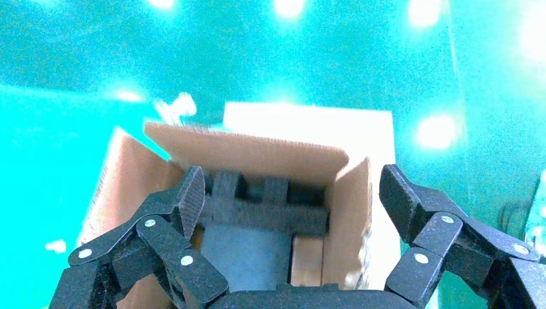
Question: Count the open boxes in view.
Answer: One

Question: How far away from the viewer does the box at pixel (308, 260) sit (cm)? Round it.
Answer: approximately 40 cm

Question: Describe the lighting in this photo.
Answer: It is very bright, with overexposed areas and several white reflections on the shiny surface.

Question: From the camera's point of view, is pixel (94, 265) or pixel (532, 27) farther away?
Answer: pixel (532, 27)

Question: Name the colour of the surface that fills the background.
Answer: Teal green

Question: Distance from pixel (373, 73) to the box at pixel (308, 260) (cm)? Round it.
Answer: approximately 32 cm

